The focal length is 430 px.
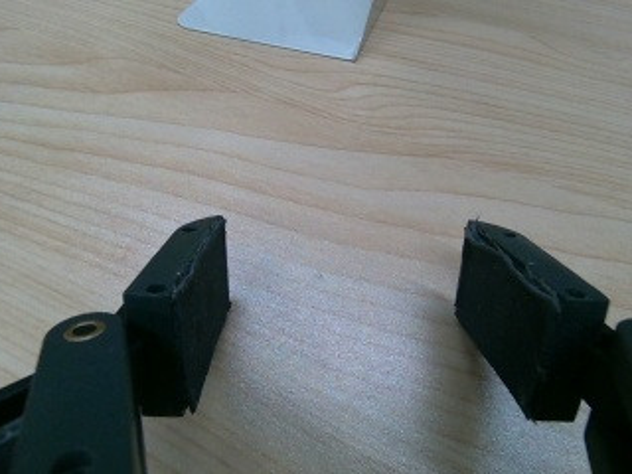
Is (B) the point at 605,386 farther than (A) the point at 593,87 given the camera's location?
No

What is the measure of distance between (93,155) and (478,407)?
0.13 metres

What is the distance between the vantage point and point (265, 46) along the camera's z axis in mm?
179

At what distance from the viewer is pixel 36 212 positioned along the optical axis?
12.1 centimetres

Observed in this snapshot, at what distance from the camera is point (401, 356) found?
0.329ft

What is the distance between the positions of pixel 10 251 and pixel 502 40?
20.3 centimetres

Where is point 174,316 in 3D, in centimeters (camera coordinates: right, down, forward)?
(-2.1, 1.2, 6.5)

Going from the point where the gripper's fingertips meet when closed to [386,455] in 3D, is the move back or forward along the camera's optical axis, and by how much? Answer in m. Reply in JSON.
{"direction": "back", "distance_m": 0.025}

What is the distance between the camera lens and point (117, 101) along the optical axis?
0.15m

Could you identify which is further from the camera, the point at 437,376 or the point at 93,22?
the point at 93,22

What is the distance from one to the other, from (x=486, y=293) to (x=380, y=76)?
0.375 ft

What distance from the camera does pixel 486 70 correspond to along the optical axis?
175 millimetres

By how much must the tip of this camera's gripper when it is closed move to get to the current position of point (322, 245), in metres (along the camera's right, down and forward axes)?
(-0.005, -0.004, 0.006)

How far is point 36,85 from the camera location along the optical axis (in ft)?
0.52

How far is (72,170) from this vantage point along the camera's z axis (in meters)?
0.13

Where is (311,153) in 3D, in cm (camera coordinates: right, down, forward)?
(-0.2, -2.7, 14.1)

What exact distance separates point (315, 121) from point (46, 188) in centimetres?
8.8

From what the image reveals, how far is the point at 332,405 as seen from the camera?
93mm

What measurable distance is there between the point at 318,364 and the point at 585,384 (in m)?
0.05

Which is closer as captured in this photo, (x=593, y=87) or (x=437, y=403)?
(x=437, y=403)

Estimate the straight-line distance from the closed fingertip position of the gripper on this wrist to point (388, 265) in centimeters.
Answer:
1.3

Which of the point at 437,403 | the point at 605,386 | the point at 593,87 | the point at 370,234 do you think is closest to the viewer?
the point at 605,386

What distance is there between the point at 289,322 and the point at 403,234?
42mm

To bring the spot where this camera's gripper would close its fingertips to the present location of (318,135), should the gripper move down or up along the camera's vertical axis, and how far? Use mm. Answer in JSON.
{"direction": "up", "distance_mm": 41}

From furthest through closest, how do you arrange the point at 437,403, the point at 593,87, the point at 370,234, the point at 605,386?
the point at 593,87, the point at 370,234, the point at 437,403, the point at 605,386

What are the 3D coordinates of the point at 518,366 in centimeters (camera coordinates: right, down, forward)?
(3.5, 2.2, 7.4)

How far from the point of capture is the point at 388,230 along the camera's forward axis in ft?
0.40
